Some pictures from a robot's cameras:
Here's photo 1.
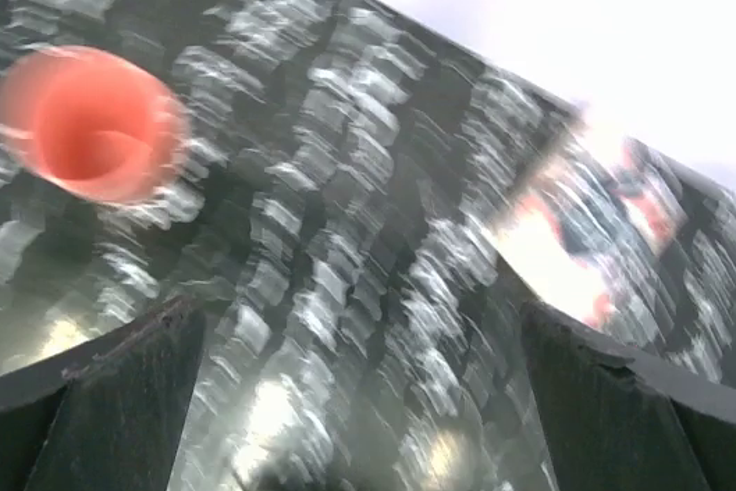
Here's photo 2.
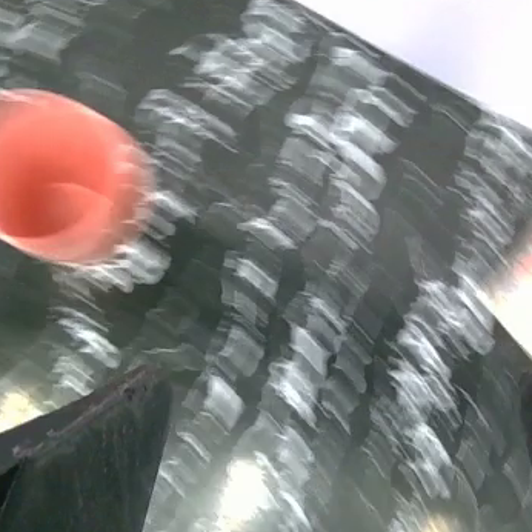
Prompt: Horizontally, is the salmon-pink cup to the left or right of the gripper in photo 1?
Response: Left

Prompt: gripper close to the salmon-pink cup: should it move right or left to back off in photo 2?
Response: Right

